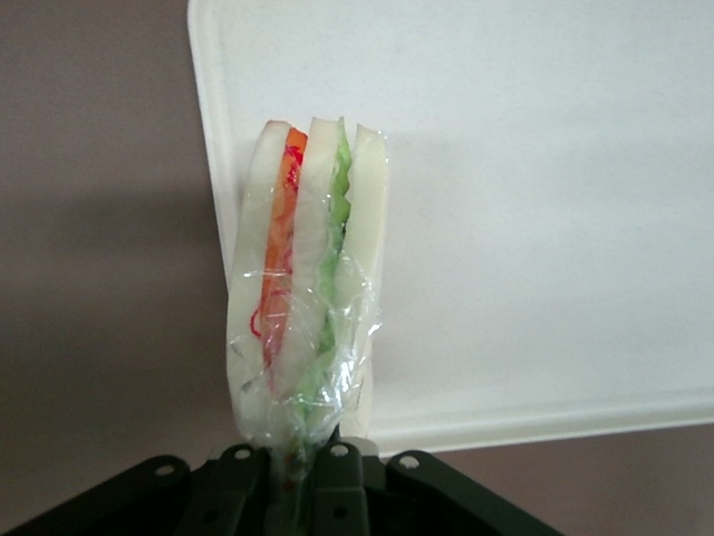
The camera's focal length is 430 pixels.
which one is more distant the sandwich located at column 307, row 280 or the tray located at column 536, row 201
The tray.
The surface at column 350, row 295 is less than 30 centimetres from camera, true?
Yes.
So how far away from us is the surface at column 158, row 132 in this picture?
20.9 centimetres.
